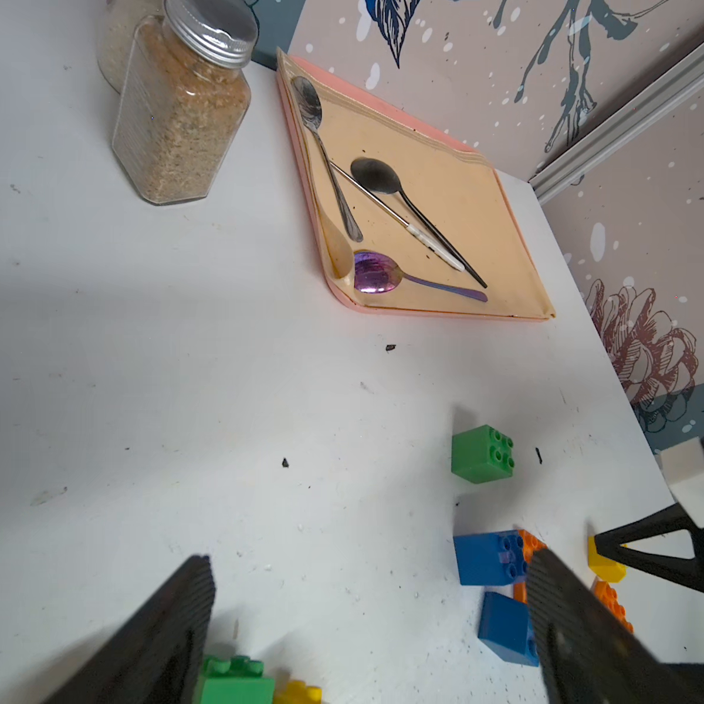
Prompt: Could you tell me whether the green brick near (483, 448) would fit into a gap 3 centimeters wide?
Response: no

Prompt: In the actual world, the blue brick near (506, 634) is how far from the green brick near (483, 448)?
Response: ~12.0 centimeters

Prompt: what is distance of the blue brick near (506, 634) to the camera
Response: Roughly 27.9 centimeters.

